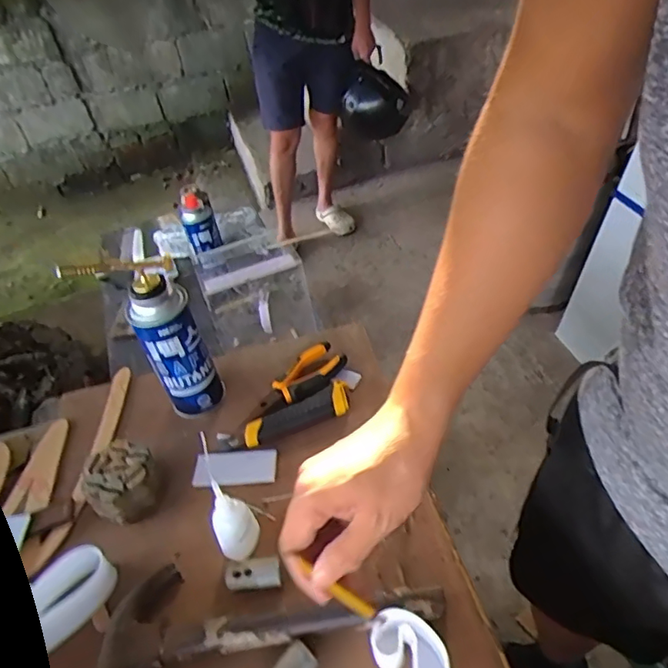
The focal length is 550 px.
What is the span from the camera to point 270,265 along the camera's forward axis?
835 mm

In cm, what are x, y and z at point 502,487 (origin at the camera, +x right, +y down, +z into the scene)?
(44.4, 40.3, 143.2)

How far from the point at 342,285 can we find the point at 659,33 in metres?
1.91

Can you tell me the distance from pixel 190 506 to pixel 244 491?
63 millimetres

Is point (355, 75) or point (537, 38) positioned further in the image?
point (355, 75)

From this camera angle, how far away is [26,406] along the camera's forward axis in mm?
1575

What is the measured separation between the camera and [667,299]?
0.27 m

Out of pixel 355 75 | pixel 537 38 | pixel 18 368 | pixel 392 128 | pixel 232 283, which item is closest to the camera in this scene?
pixel 537 38

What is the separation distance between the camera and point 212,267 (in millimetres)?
838

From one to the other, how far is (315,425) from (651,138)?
0.48 m

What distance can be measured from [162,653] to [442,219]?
2033 mm

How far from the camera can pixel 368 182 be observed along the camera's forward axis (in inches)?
100.86

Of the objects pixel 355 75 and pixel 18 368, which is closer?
pixel 18 368

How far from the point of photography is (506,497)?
1.42 m

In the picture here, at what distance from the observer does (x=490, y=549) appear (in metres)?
1.27

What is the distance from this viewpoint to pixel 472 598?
0.50m

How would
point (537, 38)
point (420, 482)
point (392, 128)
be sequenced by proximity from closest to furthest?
point (537, 38), point (420, 482), point (392, 128)

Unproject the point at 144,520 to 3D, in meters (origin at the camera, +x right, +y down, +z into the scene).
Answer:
(-0.201, 0.198, 0.578)

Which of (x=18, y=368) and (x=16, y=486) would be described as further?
(x=18, y=368)

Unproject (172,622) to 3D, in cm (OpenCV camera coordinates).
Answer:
(-14.3, 25.4, 48.0)

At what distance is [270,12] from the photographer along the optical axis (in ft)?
5.90

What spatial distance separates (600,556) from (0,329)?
1.94m

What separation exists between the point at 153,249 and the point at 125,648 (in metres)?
0.95
